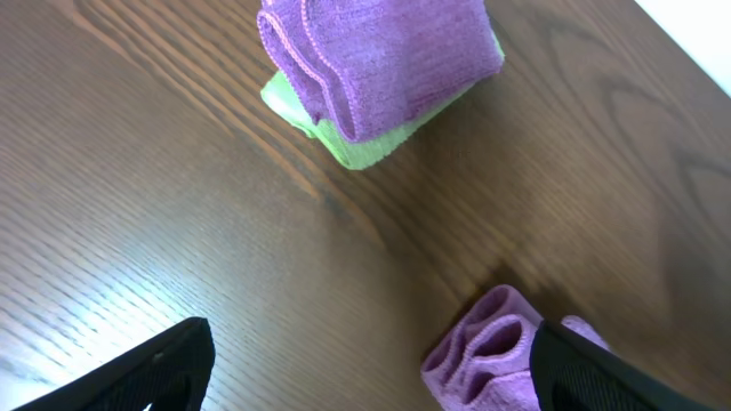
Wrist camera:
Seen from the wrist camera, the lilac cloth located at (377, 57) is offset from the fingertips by 6 mm to the right.
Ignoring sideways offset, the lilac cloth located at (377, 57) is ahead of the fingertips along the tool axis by 164 mm.
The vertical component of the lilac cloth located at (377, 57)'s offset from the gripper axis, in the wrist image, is 55 mm up.
